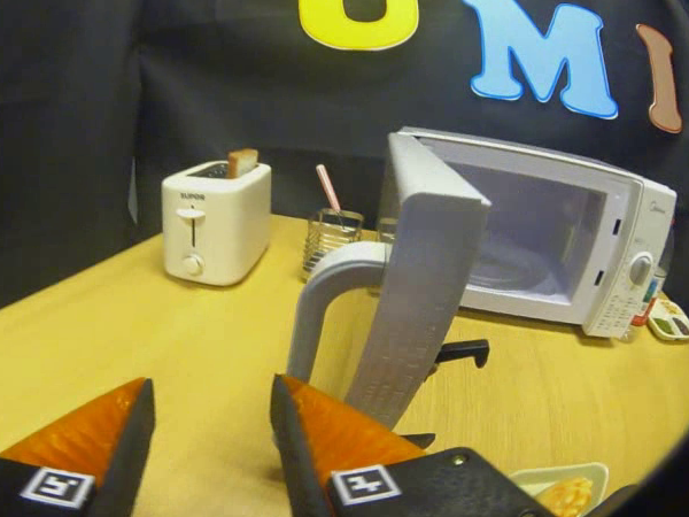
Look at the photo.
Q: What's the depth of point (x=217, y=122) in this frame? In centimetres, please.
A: Point (x=217, y=122) sits about 83.4 cm away.
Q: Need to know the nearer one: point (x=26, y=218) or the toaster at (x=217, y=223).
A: Looks like the toaster at (x=217, y=223).
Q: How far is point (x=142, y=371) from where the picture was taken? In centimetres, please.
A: Estimated at 32.5 cm.
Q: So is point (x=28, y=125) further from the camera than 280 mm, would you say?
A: Yes.
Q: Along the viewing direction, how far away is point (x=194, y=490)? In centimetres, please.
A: Somewhere near 21.1 cm.
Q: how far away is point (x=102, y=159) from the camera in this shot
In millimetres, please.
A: 752 mm.
